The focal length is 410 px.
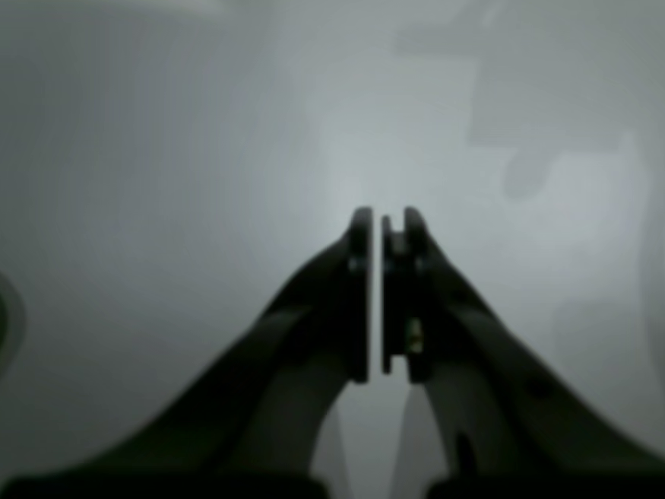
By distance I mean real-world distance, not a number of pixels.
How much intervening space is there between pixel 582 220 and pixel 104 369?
0.805 ft

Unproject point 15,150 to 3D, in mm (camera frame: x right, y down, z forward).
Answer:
(-178, -56, 257)

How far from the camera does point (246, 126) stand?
23.3 centimetres

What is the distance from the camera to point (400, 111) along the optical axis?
21.7 cm

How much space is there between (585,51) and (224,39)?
0.197 metres

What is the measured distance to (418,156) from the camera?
0.210m

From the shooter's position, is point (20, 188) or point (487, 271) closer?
point (487, 271)

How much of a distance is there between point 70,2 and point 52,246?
15.0cm

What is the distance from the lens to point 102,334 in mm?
224

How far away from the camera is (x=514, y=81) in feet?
0.672

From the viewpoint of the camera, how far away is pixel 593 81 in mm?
195

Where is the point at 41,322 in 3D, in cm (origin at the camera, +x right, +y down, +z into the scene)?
(-15.0, 3.8, 23.3)

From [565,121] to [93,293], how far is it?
0.846 feet

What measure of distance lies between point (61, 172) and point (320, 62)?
0.511 feet

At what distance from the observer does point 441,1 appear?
0.732ft

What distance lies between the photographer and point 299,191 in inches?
8.67

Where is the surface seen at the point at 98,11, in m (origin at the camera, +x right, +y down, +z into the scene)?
(-0.138, -0.141, 0.264)

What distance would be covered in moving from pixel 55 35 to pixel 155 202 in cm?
12.8

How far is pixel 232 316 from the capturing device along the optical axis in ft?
0.698

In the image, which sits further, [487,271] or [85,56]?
[85,56]
